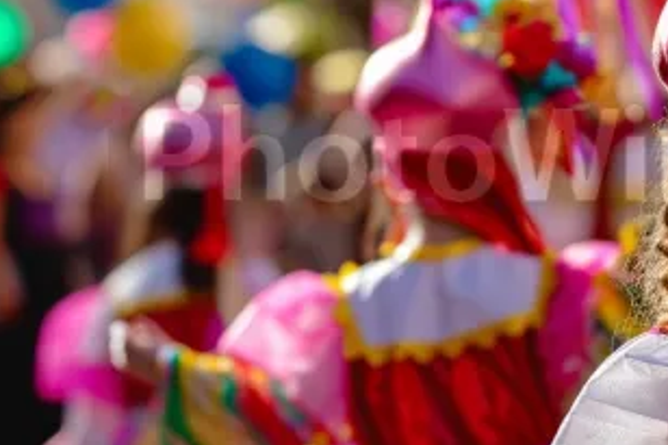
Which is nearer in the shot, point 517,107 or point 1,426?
point 517,107

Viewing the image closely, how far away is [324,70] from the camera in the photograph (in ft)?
50.5

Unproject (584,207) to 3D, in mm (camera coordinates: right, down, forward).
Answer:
(879, -53, 12332)

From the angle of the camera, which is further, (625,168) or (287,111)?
(287,111)

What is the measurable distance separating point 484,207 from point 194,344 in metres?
2.44

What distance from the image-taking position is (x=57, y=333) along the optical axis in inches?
386

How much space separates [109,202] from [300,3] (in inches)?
291

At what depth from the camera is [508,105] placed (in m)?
6.45

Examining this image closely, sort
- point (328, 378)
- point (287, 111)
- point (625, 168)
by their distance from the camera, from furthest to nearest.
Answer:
point (287, 111), point (625, 168), point (328, 378)

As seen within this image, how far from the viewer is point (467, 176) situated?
625 cm

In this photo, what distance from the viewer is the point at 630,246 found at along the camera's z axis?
5.96 meters

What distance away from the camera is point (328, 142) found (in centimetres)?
1327

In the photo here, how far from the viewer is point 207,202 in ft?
28.7

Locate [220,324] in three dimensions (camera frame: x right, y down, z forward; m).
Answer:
(-0.28, 0.25, 8.65)

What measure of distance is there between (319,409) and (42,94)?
840 cm

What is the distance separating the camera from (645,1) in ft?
30.7

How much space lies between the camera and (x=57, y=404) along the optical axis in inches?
565

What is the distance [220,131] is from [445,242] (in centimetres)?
260

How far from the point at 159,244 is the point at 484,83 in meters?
2.57

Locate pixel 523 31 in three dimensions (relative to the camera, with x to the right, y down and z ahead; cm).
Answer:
(35, -35, 645)

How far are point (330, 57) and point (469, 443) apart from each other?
10.3 metres

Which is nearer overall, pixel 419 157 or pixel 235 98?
pixel 419 157

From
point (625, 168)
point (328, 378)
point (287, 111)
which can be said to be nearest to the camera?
point (328, 378)
